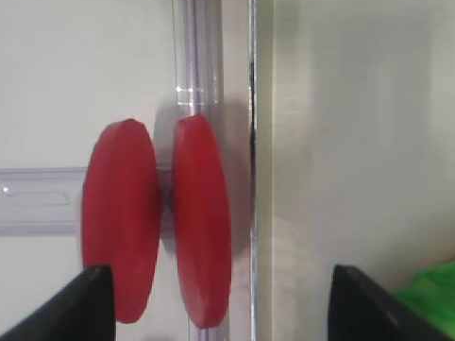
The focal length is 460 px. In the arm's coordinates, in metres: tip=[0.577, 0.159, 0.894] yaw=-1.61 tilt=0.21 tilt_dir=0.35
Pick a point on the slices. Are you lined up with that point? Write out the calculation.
Slices: pixel (202, 218)
Going straight down, the gripper lands at: (227, 244)
Error right in the image ≈ -0.008 m
Error up in the image ≈ 0.009 m
Image right, in the arm's axes = (cos(yaw), sin(yaw)) = (cos(-1.61), sin(-1.61)) = (-0.039, -0.999)
Image up, in the arm's axes = (-sin(yaw), cos(yaw)) = (0.999, -0.039)
Move = error right × image right + error up × image up = -0.008 × (-0.039, -0.999) + 0.009 × (0.999, -0.039) = (0.009, 0.008) m
Goal = tip + move = (0.577, 0.159) + (0.009, 0.008) = (0.586, 0.167) m
Distance to move = √(0.009² + 0.008²) = 0.012 m
Lined up (within 0.02 m)? 0.012 < 0.02, so yes
